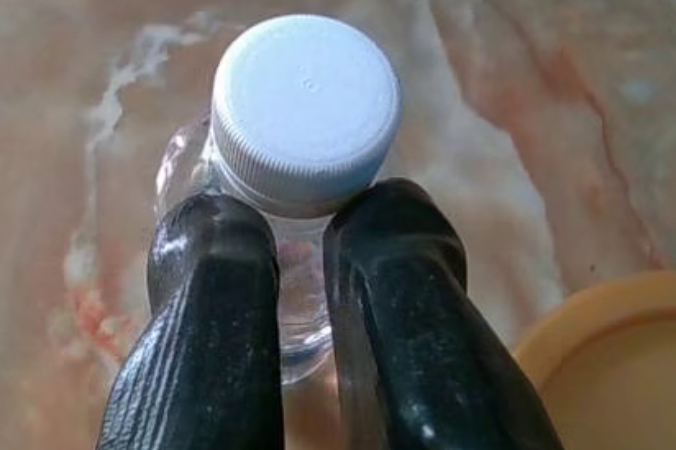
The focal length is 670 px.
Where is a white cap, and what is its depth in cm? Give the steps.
Position in the image: (306, 91)
Opposite edges: (306, 15), (306, 215)
Span in pixels = 215 - 15 = 200 px
Real span ≈ 3.1 cm
Depth = focal length * real span / span in pixels = 670 * 3.1 / 200 = 10.4 cm
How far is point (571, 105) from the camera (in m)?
0.259
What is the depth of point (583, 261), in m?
0.233
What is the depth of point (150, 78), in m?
0.262
